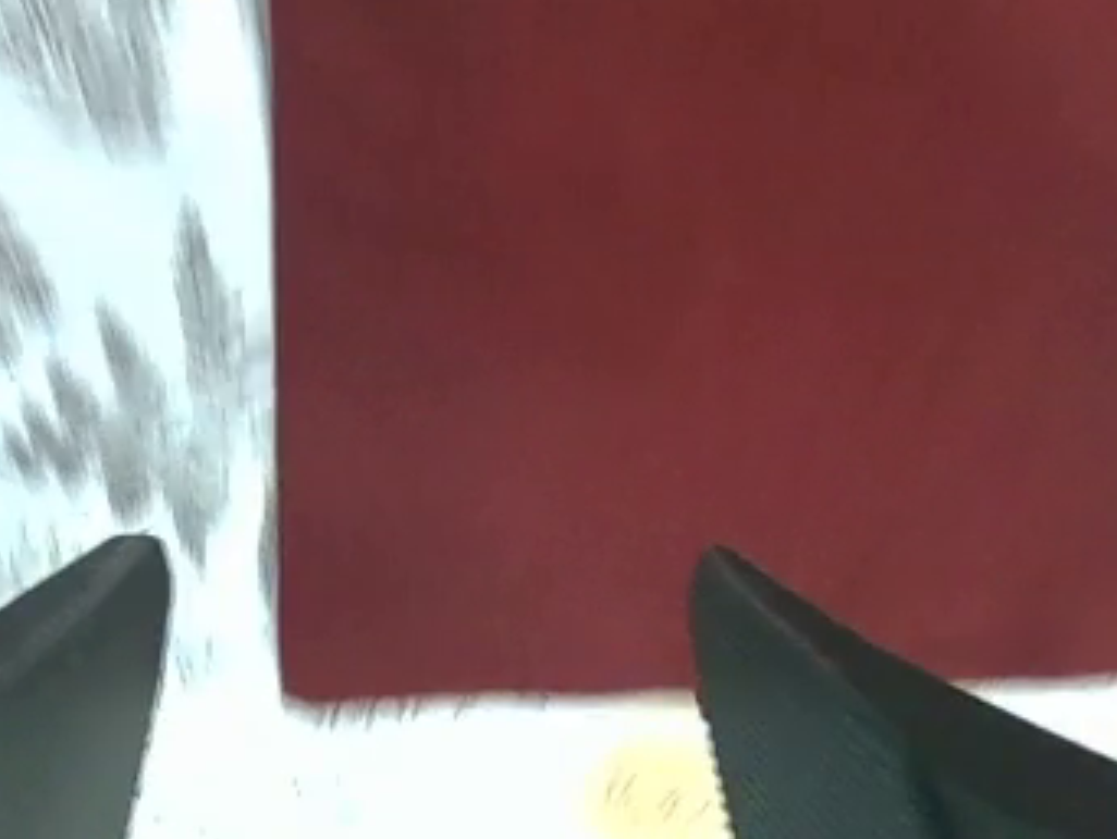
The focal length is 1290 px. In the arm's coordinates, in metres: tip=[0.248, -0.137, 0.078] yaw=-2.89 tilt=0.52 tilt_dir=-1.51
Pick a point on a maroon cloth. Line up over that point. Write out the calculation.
Maroon cloth: at (886, 83)
Where the gripper would land: (381, 395)
Error right in the picture ≈ 0.075 m
Error up in the picture ≈ 0.049 m
Picture right, in the arm's axes = (cos(yaw), sin(yaw)) = (cos(-2.89), sin(-2.89)) = (-0.969, -0.249)
Picture up, in the arm's axes = (-sin(yaw), cos(yaw)) = (0.249, -0.969)
Move = error right · picture right + error up · picture up = 0.075 · (-0.969, -0.249) + 0.049 · (0.249, -0.969) = (-0.060, -0.066) m
Goal = tip + move = (0.248, -0.137) + (-0.060, -0.066) = (0.188, -0.203) m
Distance to move = √((-0.060)² + (-0.066)²) = 0.089 m
Lined up before moving (within 0.02 m)? 0.089 ≥ 0.02, so no
